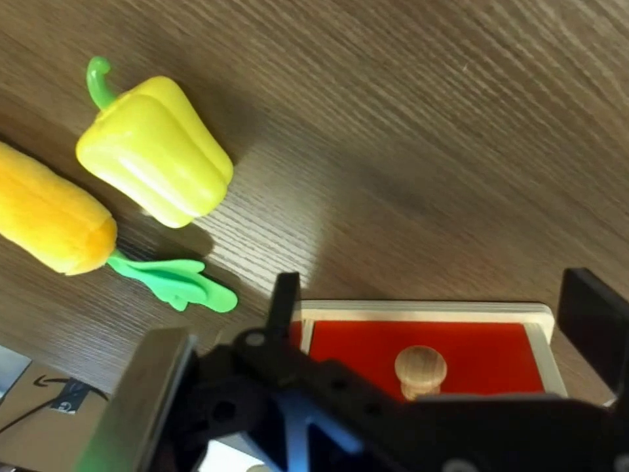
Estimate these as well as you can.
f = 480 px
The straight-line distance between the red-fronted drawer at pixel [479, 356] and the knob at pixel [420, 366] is 4 centimeters.
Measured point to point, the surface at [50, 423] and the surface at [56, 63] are 132 centimeters apart.
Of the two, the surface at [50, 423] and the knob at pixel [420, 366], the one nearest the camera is the knob at pixel [420, 366].
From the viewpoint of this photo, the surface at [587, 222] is 22 centimeters away.
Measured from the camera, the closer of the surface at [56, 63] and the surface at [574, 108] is the surface at [574, 108].
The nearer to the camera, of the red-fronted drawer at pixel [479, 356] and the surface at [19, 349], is the red-fronted drawer at pixel [479, 356].
